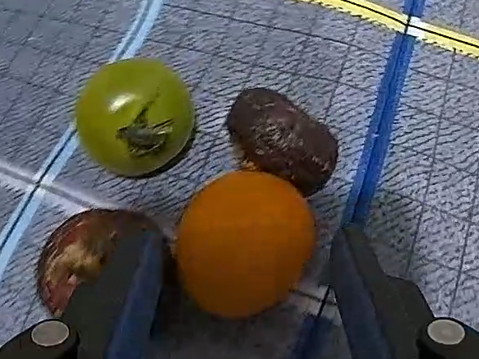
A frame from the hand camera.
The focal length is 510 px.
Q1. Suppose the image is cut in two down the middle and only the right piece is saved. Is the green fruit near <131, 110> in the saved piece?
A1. no

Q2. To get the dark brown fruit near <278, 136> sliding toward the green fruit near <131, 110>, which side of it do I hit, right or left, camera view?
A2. right

